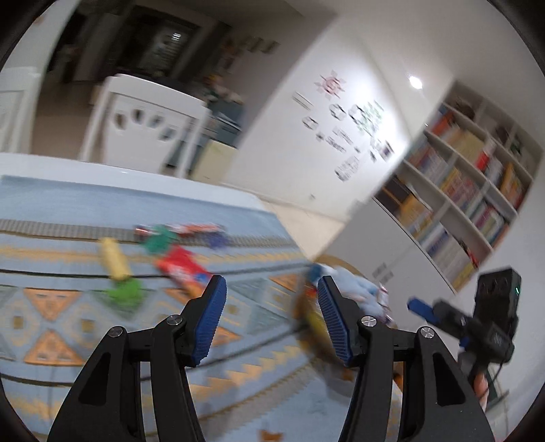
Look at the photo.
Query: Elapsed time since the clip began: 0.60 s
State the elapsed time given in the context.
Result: 0.60 s
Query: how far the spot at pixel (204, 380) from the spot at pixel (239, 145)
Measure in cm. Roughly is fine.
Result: 210 cm
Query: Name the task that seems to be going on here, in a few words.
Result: tidying small items on a table
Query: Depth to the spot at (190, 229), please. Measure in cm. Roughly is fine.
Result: 34 cm
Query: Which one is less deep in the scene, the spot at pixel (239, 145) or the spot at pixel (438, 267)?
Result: the spot at pixel (438, 267)
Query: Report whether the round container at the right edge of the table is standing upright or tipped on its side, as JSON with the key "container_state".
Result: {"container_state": "tipped on its side"}
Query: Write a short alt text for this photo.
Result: Gripper over a table with colourful small items
